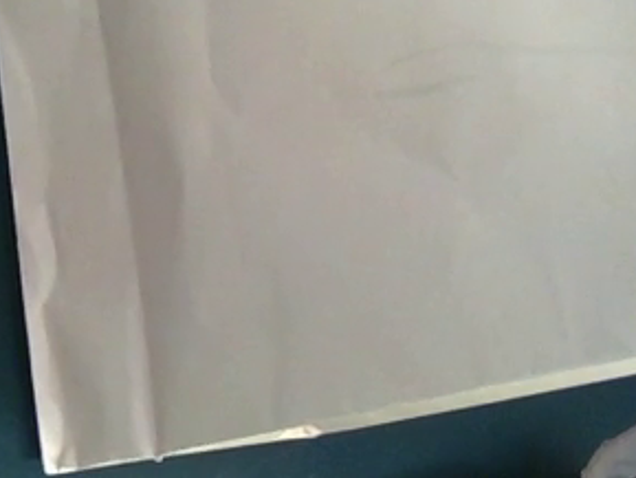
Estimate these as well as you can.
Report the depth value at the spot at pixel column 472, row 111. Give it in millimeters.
157
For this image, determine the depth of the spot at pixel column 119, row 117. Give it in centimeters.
24.4
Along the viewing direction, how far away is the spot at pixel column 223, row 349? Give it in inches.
8.1
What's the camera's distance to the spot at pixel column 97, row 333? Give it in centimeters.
24.8
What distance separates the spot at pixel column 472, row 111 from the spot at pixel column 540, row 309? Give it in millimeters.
37
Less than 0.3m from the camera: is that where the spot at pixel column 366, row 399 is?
Yes.
